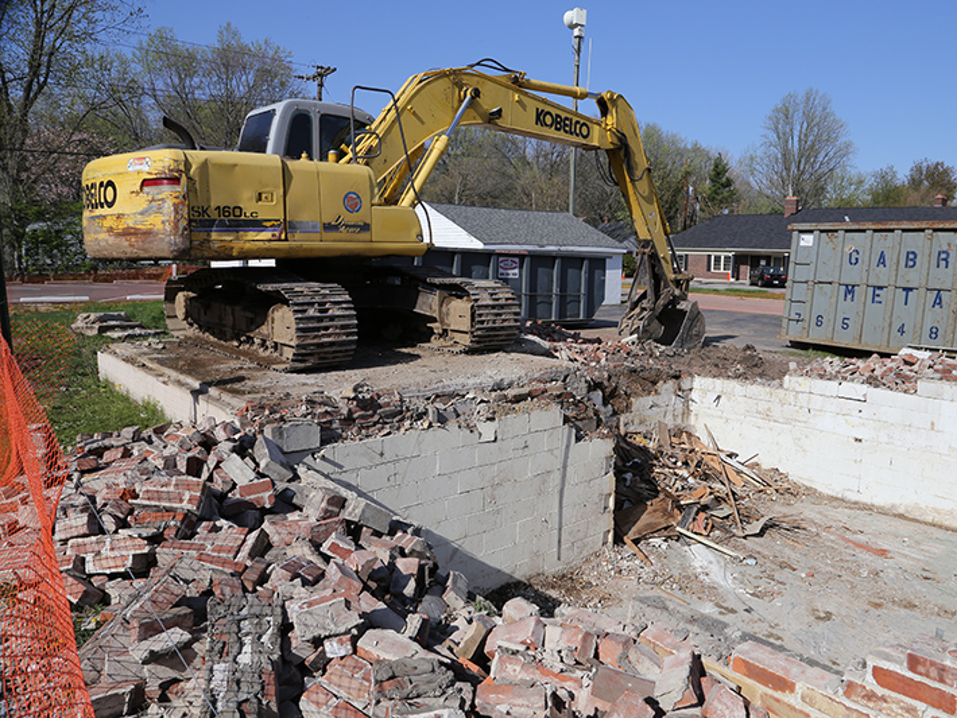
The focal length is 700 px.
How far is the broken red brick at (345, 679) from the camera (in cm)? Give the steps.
Opposite edges: (324, 674), (370, 702)
Real span ≈ 25.5 cm
Span in pixels = √((370 - 324)² + (702 - 674)²) = 54 px
Distance = focal length · real span / span in pixels = 700 · 25.5 / 54 = 330.6 cm
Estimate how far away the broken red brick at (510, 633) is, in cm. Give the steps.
Opposite edges: (485, 644), (544, 630)
Real span ≈ 33.8 cm
Span in pixels = √((544 - 485)² + (644 - 630)²) = 61 px
Distance = focal length · real span / span in pixels = 700 · 33.8 / 61 = 387.9 cm
